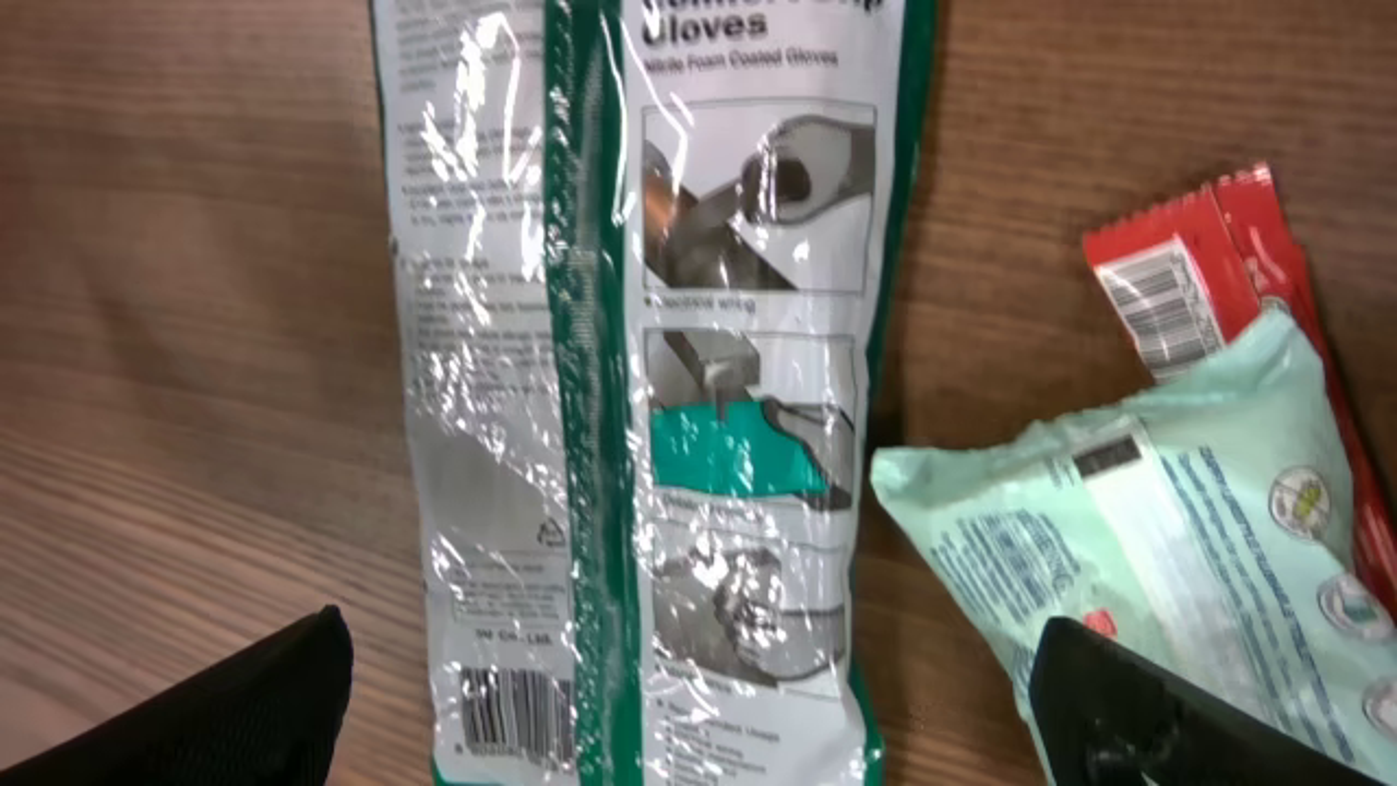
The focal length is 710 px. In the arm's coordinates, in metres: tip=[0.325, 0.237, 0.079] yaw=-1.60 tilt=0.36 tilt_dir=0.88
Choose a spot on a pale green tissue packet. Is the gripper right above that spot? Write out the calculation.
Pale green tissue packet: pixel (1151, 522)
Spot straight below the gripper: (777, 487)
Gap right in the image ≈ 0.070 m
Gap up in the image ≈ 0.005 m, ignoring height (the point only appears below the landing spot because of the viewpoint)
Image right, in the arm's axes = (cos(yaw), sin(yaw)) = (cos(-1.60), sin(-1.60)) = (-0.029, -1.000)
Image up, in the arm's axes = (-sin(yaw), cos(yaw)) = (1.000, -0.029)
Move = gap right × image right + gap up × image up = 0.070 × (-0.029, -1.000) + 0.005 × (1.000, -0.029) = (0.003, -0.070) m
Goal = tip + move = (0.325, 0.237) + (0.003, -0.070) = (0.328, 0.167) m
Length of the move = √(0.003² + (-0.070)²) = 0.070 m
Lined up (within 0.02 m)? 0.070 ≥ 0.02, so no
